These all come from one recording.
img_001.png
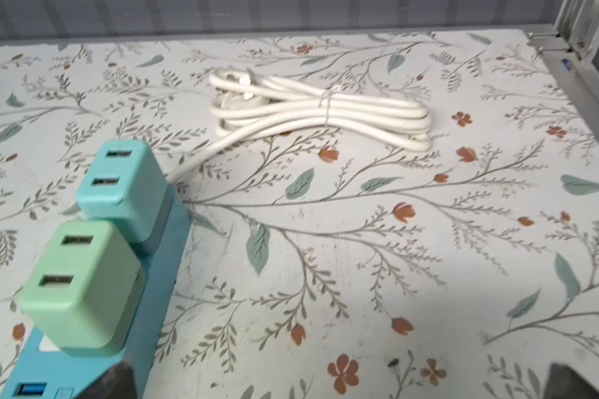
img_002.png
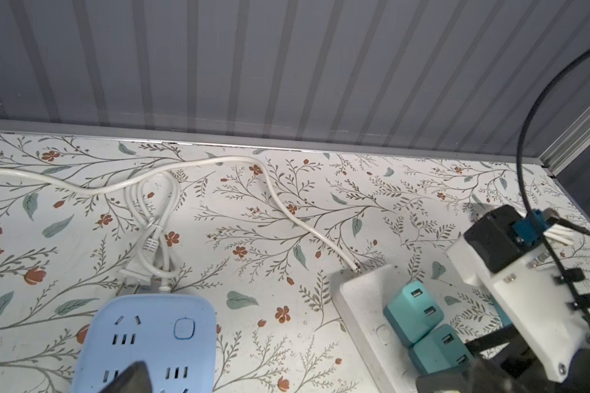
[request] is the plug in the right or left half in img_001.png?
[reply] left
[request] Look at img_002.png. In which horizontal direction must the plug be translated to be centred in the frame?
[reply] left
